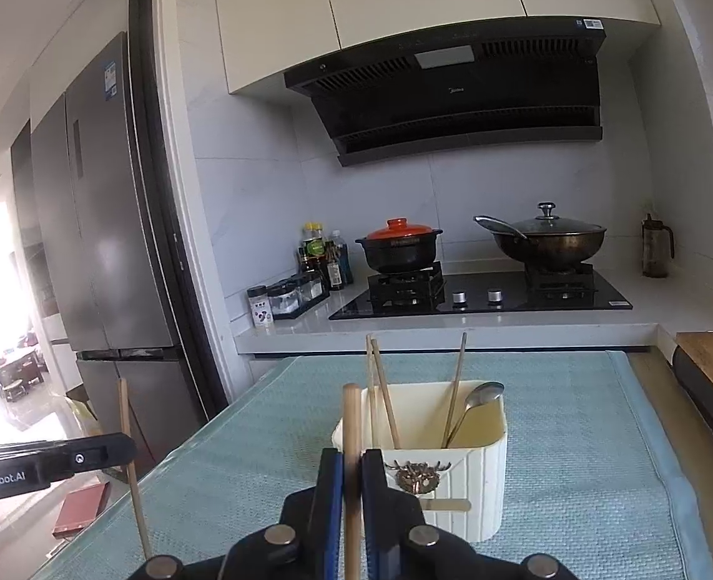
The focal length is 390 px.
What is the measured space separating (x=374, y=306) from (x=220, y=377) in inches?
17.84

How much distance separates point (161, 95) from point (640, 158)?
1.425 metres

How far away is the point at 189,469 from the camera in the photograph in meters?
0.511

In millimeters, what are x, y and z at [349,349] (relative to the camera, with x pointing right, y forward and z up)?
(-15, 865, -135)

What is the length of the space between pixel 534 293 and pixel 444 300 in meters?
0.234

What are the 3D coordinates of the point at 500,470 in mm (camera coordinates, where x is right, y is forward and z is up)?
(128, 290, -153)

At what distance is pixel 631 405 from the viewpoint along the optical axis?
46.1 centimetres

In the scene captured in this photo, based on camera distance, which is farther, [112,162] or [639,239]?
[639,239]

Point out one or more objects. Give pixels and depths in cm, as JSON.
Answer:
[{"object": "cream utensil holder", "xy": [437, 475], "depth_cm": 29.4}, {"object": "fridge", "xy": [106, 237], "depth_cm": 103.7}]

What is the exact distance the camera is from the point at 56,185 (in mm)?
1127

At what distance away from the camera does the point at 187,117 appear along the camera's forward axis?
87.1cm

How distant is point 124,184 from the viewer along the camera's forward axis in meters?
0.947

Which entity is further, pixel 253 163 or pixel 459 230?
pixel 459 230

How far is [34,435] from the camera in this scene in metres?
2.802

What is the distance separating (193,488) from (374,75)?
43.45 inches

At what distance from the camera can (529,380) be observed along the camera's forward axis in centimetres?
60.6

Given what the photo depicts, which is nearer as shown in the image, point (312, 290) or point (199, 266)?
point (199, 266)

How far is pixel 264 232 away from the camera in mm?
1174
